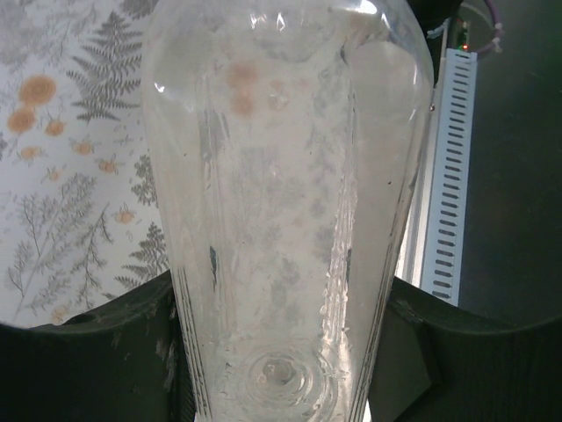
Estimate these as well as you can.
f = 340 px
Is the surface at (68, 117) farther from the camera than the surface at (401, 309), or is it the other way around?
the surface at (68, 117)
From the camera's point of view, how much farther is the surface at (98, 83) than the surface at (162, 323), in mm? No need to be exact.
about 321mm
Looking at this photo, what's the depth of the surface at (38, 25), in mm? No need to be exact.
about 420mm
Distance between the surface at (401, 309) and the surface at (68, 117) please
[mm] No need to be exact.
about 424mm
Estimate how far from the lens the surface at (498, 54) is. [mm] No need to be exact.
about 444mm
Camera distance of the surface at (530, 52), in mm? No need to be exact.
about 447mm
What's the spatial distance between the surface at (162, 323) and the surface at (498, 54), in mm? No need to be exact.
about 534mm
what is distance between the surface at (98, 83) and the surface at (38, 25)
[mm] No need to be exact.
about 117mm
